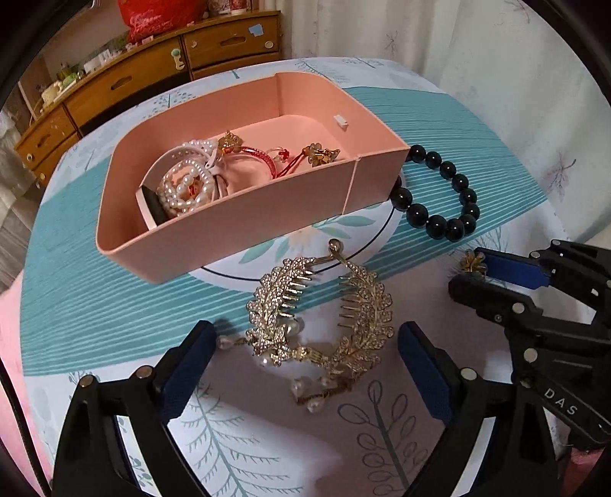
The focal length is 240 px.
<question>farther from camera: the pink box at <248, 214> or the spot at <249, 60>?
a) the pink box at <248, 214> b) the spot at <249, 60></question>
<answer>b)</answer>
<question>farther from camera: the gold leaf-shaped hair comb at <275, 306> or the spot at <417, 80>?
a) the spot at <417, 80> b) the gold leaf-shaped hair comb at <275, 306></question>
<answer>a)</answer>
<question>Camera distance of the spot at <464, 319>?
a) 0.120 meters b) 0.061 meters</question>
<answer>a)</answer>
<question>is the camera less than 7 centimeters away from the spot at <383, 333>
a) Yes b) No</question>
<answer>b)</answer>
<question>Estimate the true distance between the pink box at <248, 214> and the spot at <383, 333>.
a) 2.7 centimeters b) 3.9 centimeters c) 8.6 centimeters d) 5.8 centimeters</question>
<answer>c)</answer>
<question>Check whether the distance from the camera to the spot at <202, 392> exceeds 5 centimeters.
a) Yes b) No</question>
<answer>a)</answer>
